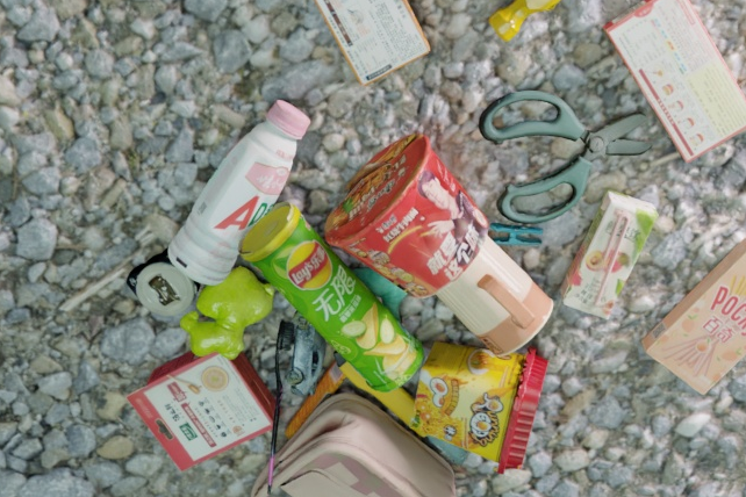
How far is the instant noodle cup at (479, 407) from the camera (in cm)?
112.3
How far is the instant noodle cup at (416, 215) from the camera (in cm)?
103.3
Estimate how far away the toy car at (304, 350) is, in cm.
113.3
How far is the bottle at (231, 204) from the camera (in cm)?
106.4
